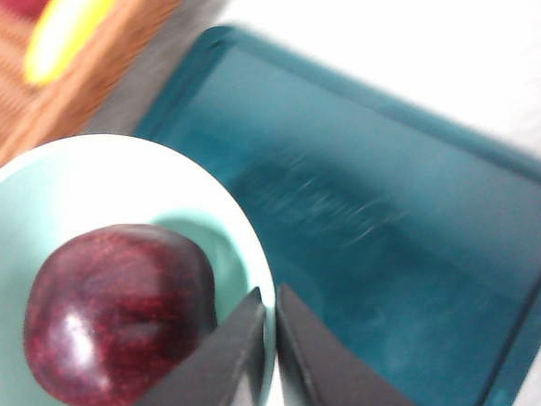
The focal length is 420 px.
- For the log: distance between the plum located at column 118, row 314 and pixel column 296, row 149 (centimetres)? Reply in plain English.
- The Euclidean distance from the plum located at column 118, row 314 to pixel column 296, row 149 measures 16.8 centimetres.
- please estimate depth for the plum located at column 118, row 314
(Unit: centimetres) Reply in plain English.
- The camera is separated from the plum located at column 118, row 314 by 11.8 centimetres.
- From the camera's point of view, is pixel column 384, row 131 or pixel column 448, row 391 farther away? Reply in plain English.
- Of pixel column 448, row 391 and pixel column 384, row 131, the one with the larger depth is pixel column 384, row 131.
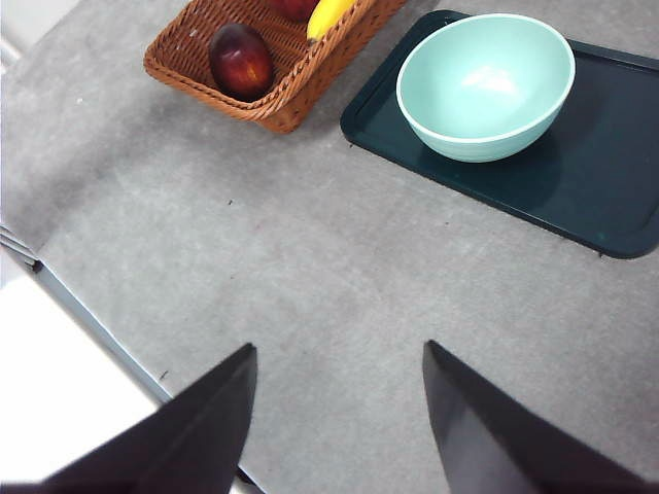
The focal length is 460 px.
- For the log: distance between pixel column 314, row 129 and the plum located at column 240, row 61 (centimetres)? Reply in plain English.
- The Euclidean distance from pixel column 314, row 129 to the plum located at column 240, row 61 measures 9.0 centimetres.
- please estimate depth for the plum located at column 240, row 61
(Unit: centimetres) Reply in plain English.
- The camera is separated from the plum located at column 240, row 61 by 42.5 centimetres.
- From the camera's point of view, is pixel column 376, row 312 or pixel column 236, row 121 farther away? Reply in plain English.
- Of pixel column 236, row 121 and pixel column 376, row 312, the one with the larger depth is pixel column 236, row 121.
